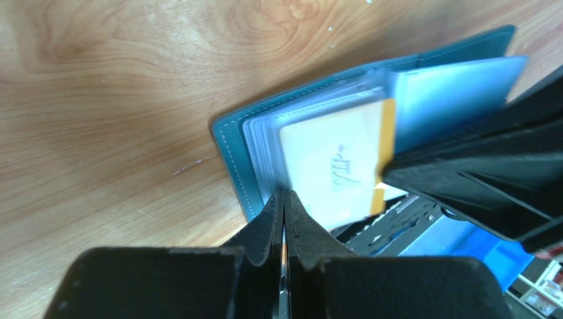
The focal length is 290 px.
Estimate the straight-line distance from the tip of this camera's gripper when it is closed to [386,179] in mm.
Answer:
54

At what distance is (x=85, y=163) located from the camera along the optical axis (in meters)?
0.095

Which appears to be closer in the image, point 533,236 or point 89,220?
point 89,220

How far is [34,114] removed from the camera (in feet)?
0.265

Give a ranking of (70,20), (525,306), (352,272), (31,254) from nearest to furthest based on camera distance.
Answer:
(352,272)
(70,20)
(31,254)
(525,306)

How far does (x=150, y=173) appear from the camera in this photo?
0.111m

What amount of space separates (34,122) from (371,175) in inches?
5.50

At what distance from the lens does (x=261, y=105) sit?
123 mm

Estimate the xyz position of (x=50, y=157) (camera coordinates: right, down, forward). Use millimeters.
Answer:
(-74, -1, 88)

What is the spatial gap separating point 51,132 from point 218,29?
62 mm

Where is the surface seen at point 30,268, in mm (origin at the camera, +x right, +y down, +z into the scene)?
(-92, 38, 102)

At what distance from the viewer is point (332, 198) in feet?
0.521

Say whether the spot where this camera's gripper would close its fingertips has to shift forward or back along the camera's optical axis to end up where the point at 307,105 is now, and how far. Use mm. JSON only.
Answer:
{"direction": "back", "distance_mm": 26}

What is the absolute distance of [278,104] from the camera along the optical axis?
127 millimetres

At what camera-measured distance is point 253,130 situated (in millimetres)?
122

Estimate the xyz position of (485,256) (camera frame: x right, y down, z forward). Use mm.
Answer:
(422, 199, 602)

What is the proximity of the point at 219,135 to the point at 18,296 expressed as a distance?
3.69 inches

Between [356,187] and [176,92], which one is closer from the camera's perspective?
[176,92]

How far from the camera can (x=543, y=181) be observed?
0.442ft

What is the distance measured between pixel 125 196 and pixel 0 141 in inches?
1.57

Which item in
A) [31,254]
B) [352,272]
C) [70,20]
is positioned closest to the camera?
[352,272]

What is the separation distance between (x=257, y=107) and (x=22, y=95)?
75 millimetres

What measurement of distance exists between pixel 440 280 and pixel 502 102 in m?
0.160

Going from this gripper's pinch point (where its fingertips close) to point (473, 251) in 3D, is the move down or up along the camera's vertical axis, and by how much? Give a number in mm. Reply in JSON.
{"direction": "down", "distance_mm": 178}

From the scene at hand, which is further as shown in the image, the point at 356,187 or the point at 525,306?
the point at 525,306

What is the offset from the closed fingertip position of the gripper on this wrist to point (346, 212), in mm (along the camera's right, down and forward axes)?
(36, 12, 20)

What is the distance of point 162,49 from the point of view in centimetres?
9.2
